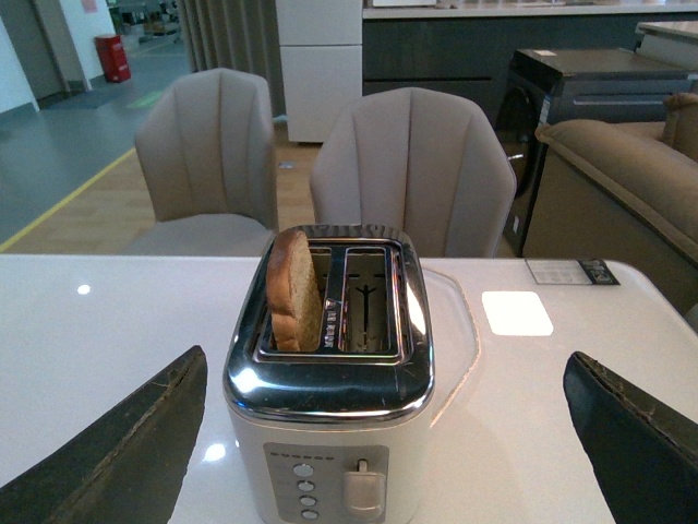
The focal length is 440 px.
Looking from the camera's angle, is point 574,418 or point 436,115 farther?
point 436,115

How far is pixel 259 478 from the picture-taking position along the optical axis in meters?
0.314

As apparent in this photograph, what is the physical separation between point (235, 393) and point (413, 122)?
92.4 centimetres

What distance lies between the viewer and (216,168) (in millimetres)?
1454

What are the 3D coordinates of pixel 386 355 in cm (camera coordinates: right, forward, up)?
(2.7, 30.9, -6.3)

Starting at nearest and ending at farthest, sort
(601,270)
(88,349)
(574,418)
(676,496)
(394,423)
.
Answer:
(676,496) < (574,418) < (394,423) < (88,349) < (601,270)

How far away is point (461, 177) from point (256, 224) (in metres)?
0.713

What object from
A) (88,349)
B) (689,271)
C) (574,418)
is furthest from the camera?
(689,271)

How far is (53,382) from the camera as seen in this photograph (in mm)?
542

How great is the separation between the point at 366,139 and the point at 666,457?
41.28 inches

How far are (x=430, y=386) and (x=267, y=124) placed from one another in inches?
46.78

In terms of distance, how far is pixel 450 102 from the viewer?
104.6 centimetres

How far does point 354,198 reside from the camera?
110.1cm

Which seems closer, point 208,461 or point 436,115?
point 208,461

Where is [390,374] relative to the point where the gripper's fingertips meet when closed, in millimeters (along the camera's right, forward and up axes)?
(20, 191, -50)

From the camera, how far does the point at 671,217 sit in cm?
106.4

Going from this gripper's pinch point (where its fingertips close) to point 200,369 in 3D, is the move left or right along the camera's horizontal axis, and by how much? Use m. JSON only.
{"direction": "left", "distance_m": 0.041}

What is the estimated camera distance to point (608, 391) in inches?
3.30

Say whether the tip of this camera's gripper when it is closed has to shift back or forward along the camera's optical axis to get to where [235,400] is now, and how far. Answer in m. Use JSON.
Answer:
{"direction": "forward", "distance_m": 0.185}

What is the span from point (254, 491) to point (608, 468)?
0.309 m

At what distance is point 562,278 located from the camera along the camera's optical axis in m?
0.706

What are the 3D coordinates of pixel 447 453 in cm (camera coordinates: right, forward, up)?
(10.3, 45.1, -19.5)

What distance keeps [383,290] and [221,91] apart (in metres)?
1.137

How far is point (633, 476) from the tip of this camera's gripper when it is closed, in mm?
52

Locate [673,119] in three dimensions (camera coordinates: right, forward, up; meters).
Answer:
(1.093, 1.449, 0.497)

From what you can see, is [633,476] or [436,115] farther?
[436,115]

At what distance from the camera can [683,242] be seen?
102.3 cm
